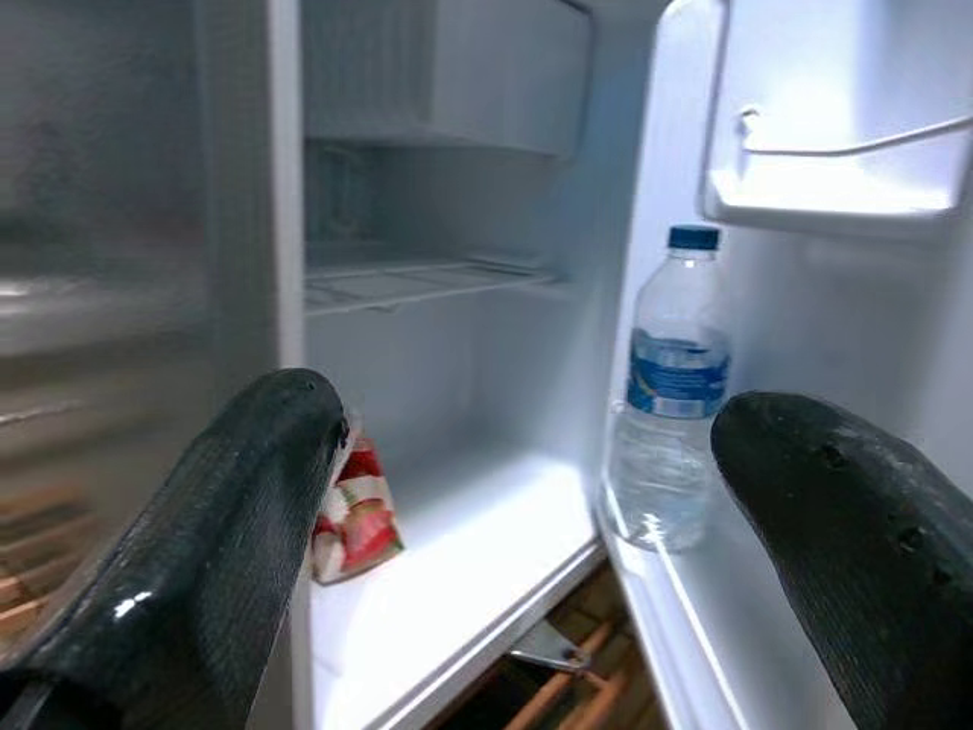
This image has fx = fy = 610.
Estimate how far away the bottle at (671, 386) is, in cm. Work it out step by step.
True size ≈ 5.5 cm
Edges: (627, 381), (722, 393)
Size in pixels = √((722 − 627)² + (393 − 381)²) = 96 px
Distance from the camera = focal length × true size ÷ size in pixels = 610 × 5.5 ÷ 96 = 34.9 cm
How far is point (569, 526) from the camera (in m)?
0.48
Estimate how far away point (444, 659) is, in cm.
35.4
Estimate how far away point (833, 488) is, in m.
0.07
